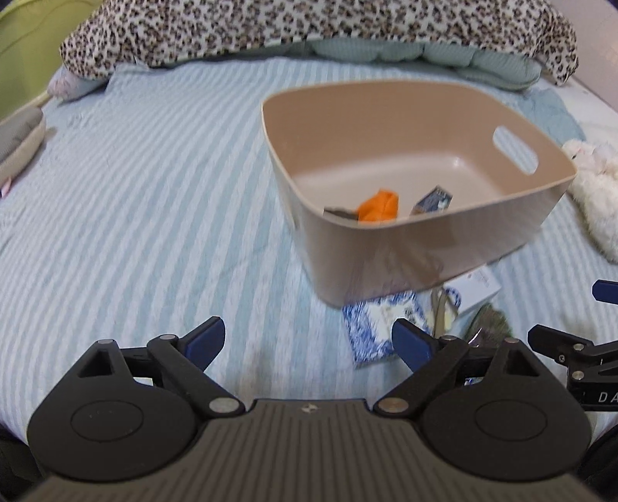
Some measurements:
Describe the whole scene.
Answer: A beige plastic bin with an orange item and a patterned item inside sits on a bed with a blue and white striped cover. Several small items, including a blue and white patterned one, lie in front of the bin, near the black gripper with blue tips. A leopard-print fabric lies along the back of the bed, and something white and fluffy is at the right.
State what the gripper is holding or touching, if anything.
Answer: The gripper doesn't appear to be holding anything; its fingers are open.
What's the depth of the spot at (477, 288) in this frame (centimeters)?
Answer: 23.0
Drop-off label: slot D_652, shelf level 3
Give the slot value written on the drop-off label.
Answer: D_652
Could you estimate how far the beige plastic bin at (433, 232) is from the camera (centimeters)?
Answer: 15.7
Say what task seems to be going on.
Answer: Small items seem to be being moved between the bed and a bin, though the direction isn't clear.
